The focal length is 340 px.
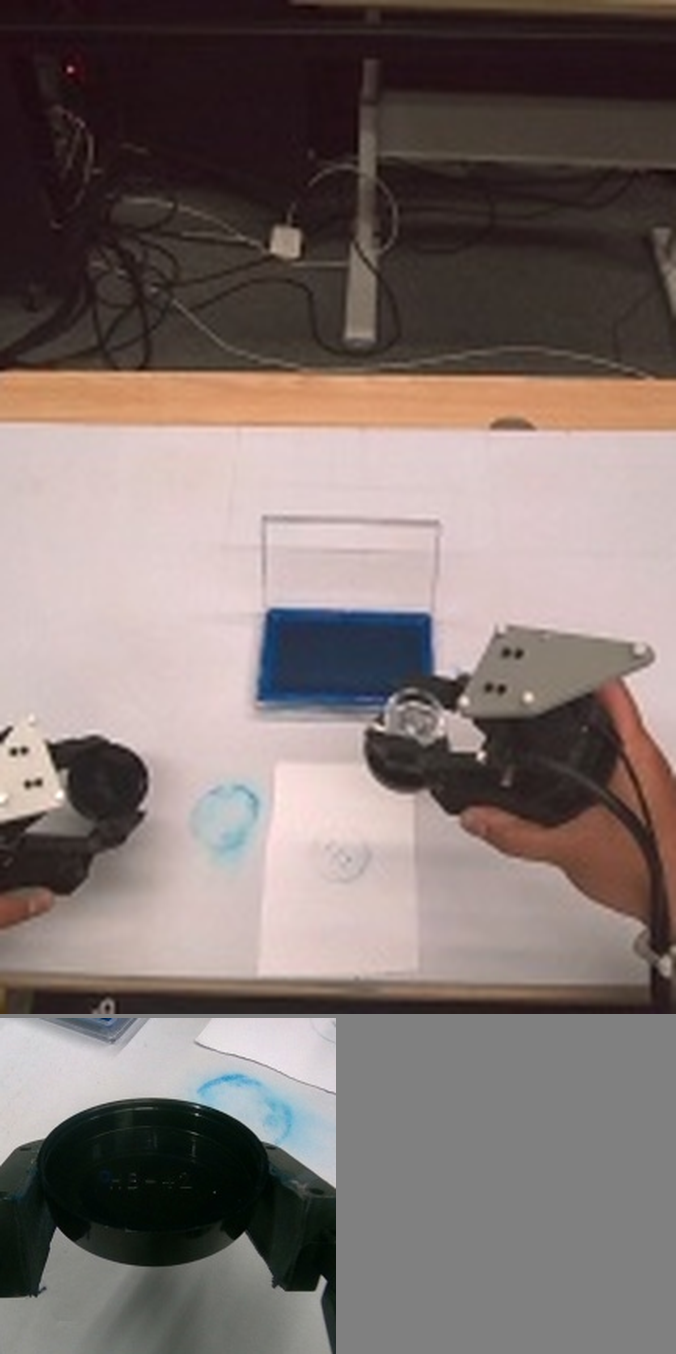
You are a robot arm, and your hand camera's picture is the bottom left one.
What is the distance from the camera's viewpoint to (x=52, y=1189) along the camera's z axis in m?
0.083

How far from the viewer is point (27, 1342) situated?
11.9 cm

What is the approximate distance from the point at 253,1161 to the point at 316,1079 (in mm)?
99

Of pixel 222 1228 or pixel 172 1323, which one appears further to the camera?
pixel 172 1323

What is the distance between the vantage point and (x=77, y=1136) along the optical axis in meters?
0.099

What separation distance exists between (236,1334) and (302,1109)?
0.342ft

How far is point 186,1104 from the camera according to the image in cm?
10.5

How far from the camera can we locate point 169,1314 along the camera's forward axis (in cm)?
12.3

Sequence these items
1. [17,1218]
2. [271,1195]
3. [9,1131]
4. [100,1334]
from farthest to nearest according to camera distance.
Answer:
[9,1131], [100,1334], [271,1195], [17,1218]

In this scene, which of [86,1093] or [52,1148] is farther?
[86,1093]

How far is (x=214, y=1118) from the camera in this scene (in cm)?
10.3

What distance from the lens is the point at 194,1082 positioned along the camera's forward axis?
0.175 meters

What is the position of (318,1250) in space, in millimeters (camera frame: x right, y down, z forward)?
(34, 15, 81)

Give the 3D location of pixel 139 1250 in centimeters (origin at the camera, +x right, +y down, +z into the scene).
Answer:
(-0.6, 1.4, 7.3)

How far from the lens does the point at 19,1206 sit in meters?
0.070

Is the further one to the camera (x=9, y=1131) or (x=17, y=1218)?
(x=9, y=1131)

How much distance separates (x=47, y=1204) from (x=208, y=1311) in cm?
7.2

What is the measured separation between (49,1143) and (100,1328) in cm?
7.1

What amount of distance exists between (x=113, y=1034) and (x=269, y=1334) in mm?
167

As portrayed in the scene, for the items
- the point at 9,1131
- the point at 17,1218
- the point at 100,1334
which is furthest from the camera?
the point at 9,1131

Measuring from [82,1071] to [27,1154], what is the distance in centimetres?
10.7

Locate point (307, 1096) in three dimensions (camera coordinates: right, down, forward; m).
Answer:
(0.065, -0.042, 0.167)

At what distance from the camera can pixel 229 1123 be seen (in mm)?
102
